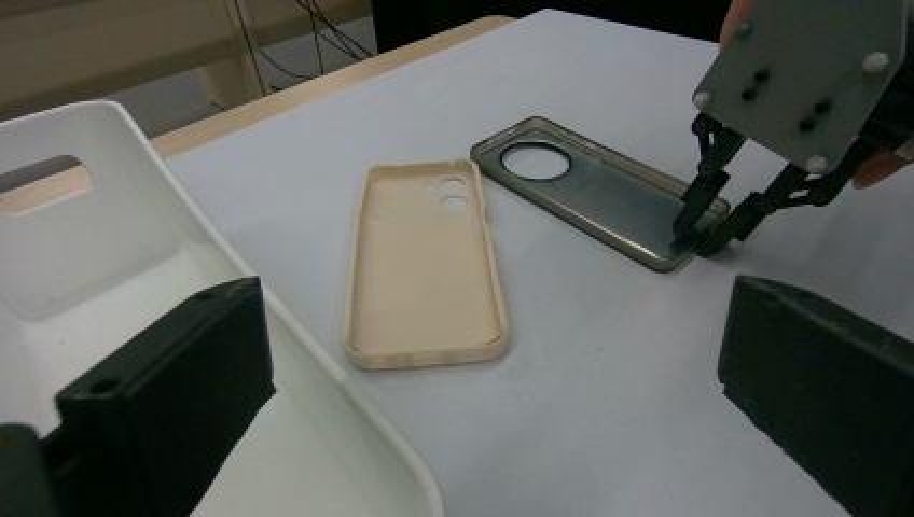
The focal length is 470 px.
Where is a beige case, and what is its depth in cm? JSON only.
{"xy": [427, 317], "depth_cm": 24.4}
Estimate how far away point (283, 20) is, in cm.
155.8
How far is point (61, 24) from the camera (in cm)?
122.0
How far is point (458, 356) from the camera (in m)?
0.220
